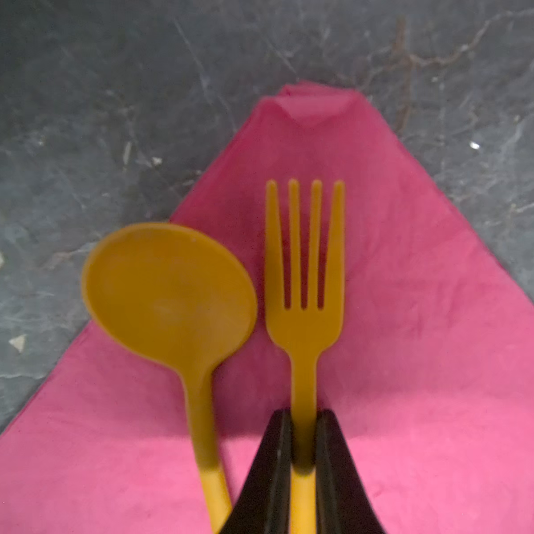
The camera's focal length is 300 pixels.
[request] To help someone find the spoon seen at [169, 292], should I tell them to look left of the orange fork seen at [304, 324] in the image?
[reply] yes
[request] Would the spoon seen at [169, 292] mostly fit inside a crop of the image's left half?
[reply] yes
